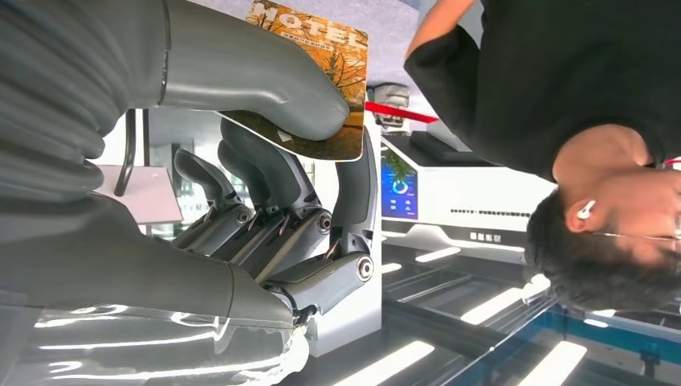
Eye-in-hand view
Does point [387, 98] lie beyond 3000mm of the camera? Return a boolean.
true
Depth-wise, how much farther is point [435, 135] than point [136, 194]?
approx. 246mm
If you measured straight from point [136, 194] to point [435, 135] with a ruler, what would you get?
approx. 951mm
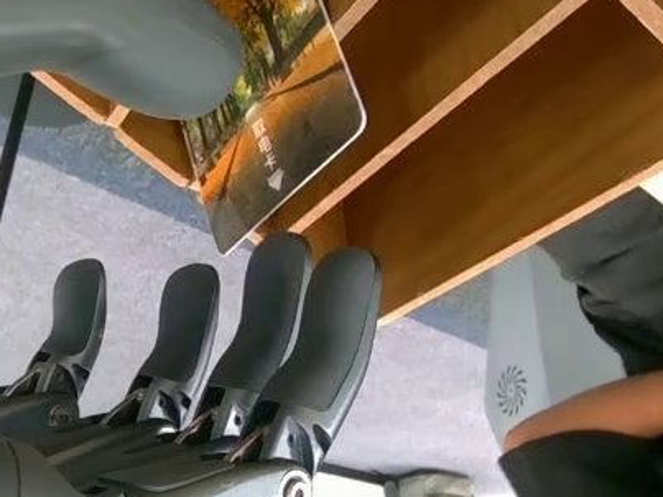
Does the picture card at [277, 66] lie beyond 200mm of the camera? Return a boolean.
false
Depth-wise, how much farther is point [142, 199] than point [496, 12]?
approx. 1839mm
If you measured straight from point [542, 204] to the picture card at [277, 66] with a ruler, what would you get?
approx. 60mm
